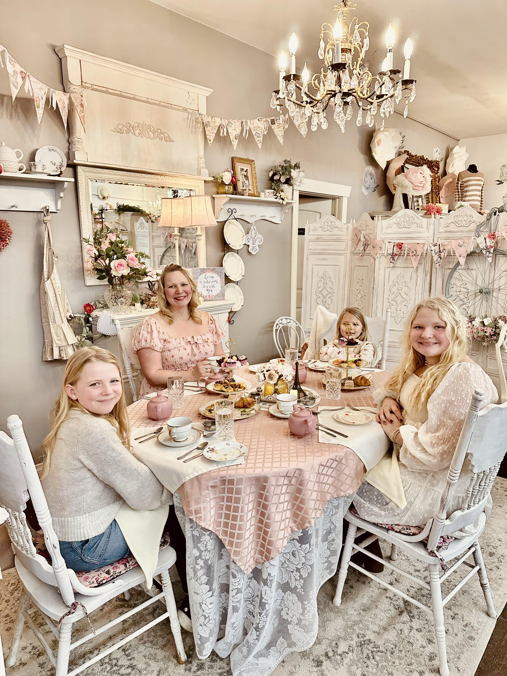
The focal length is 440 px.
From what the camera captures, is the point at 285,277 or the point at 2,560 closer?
the point at 2,560

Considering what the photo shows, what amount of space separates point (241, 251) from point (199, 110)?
1.19 m

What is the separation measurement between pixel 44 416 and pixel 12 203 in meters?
1.31

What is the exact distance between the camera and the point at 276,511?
4.59ft

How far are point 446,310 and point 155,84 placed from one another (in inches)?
104

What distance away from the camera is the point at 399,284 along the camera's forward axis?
3.91m

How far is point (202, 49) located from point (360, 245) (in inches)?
81.4

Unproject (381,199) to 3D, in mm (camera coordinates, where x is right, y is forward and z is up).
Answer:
(1647, 5629, 1780)

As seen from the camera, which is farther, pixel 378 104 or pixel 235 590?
pixel 378 104

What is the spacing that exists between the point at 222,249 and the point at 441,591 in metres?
2.99

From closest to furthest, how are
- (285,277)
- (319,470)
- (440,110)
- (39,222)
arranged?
(319,470) → (39,222) → (285,277) → (440,110)

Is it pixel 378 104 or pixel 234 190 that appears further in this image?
pixel 234 190

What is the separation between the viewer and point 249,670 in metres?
1.49

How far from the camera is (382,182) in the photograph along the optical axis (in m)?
5.52

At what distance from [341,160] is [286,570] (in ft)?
14.4

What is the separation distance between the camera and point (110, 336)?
117 inches

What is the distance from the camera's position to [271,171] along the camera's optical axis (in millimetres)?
4047

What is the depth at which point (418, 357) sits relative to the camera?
1.77 metres

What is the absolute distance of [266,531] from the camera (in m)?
1.42

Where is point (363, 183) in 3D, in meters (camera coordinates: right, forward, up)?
(1.31, 5.21, 1.84)

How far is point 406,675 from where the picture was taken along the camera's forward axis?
150 centimetres

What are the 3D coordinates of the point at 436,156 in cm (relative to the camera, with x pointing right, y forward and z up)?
(258, 619, 256)

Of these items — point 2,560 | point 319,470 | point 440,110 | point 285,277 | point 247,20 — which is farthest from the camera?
point 440,110
